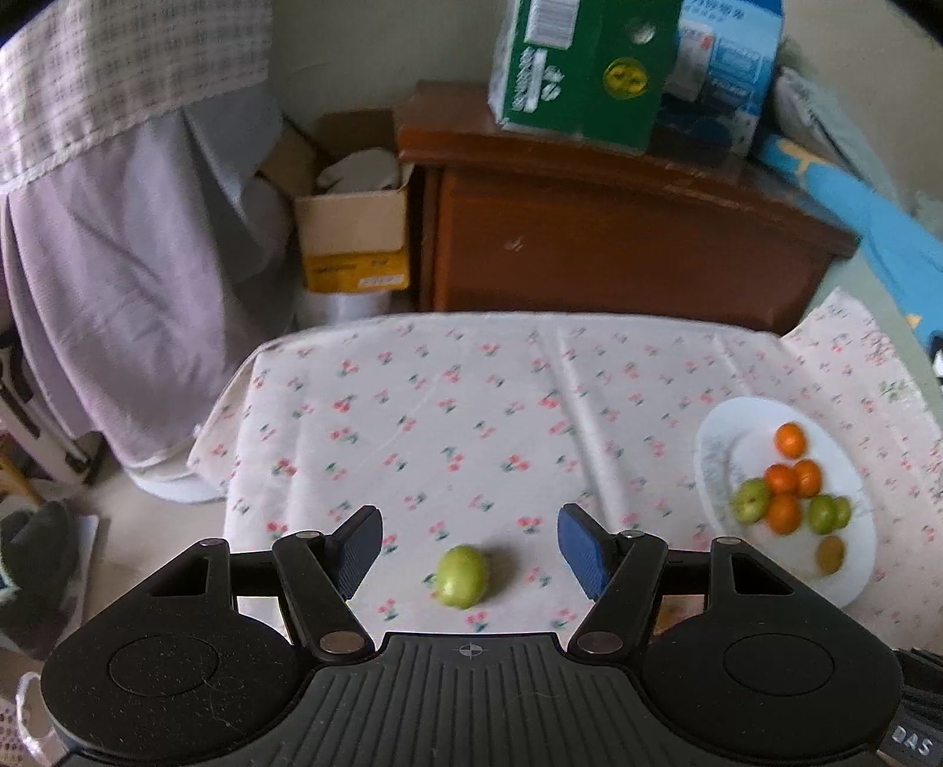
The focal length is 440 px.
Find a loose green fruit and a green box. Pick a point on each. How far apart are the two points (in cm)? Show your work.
Loose green fruit: at (463, 576), depth ~ 21.2 cm
Green box: at (578, 64), depth ~ 22.7 cm
Gap across the image ~ 32.8 cm
Depth gap = 22.7 - 21.2 = 1.5 cm
Straight-line distance = sqrt(gap across the image**2 + depth gap**2) = sqrt(32.8**2 + 1.5**2) = 32.8 cm
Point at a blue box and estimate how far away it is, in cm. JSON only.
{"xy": [718, 71], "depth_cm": 37.0}
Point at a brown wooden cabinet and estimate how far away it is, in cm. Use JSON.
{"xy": [619, 248], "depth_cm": 35.2}
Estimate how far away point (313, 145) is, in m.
0.588
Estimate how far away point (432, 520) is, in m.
0.256
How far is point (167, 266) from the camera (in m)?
0.345
